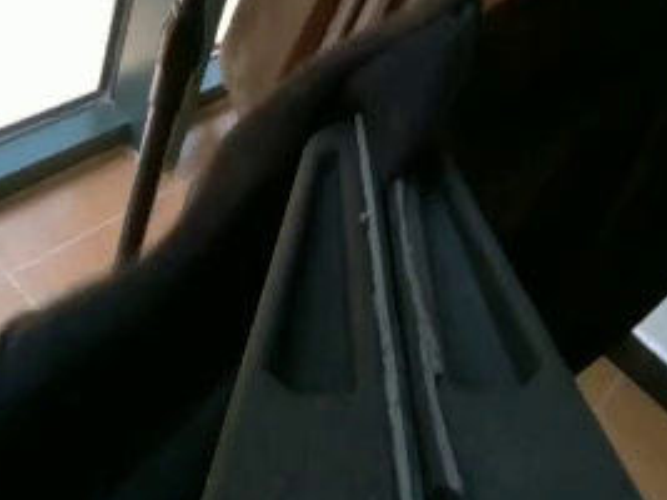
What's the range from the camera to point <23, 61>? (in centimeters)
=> Roughly 144.1 centimeters
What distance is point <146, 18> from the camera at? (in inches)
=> Roughly 55.5 inches
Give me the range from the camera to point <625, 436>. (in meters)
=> Roughly 1.533 meters
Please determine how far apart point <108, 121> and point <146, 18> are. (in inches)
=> Roughly 9.1 inches
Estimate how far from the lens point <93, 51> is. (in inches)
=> Roughly 61.2 inches
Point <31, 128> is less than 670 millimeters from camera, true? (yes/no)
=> No
